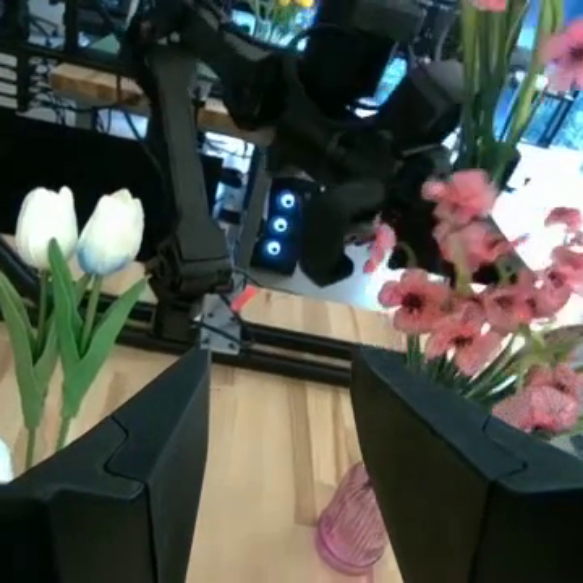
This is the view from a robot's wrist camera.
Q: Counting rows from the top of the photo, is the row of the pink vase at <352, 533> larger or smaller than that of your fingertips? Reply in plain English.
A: The row number is larger for the pink vase at <352, 533>.
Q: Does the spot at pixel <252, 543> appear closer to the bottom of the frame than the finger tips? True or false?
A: True.
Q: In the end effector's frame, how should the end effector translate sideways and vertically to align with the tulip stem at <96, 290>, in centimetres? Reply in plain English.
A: Aligning the claw with the tulip stem at <96, 290> in gripper coordinates takes 9.8 centimetres to the left and 5.6 centimetres down.
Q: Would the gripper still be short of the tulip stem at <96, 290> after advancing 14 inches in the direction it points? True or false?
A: false
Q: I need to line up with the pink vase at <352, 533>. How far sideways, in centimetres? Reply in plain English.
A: Lining my fingers up with the pink vase at <352, 533> takes a sideways move of 8.4 centimetres to the right.
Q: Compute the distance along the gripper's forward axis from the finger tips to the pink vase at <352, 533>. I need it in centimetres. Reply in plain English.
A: Counting only the direction the gripper points, the pink vase at <352, 533> is ahead of the jaw tips by 25.6 centimetres.
